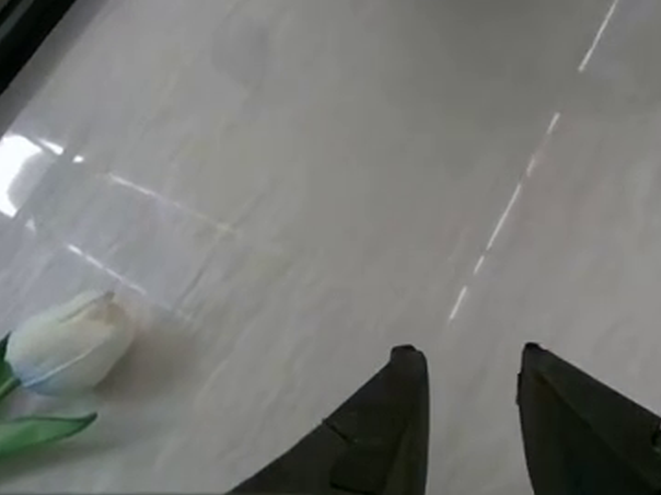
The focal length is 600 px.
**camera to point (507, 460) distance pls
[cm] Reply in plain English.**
Point (507, 460) appears at a camera distance of 22.1 centimetres.

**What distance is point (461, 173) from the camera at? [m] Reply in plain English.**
The estimated depth of point (461, 173) from the camera is 0.268 metres.

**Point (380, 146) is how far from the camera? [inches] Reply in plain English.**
Point (380, 146) appears at a camera distance of 11.1 inches.

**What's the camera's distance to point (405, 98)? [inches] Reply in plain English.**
The camera is separated from point (405, 98) by 11.3 inches.

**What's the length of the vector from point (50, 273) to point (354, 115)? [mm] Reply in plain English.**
Measured point to point, point (50, 273) and point (354, 115) are 157 millimetres apart.

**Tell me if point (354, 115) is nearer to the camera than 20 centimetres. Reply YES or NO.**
NO

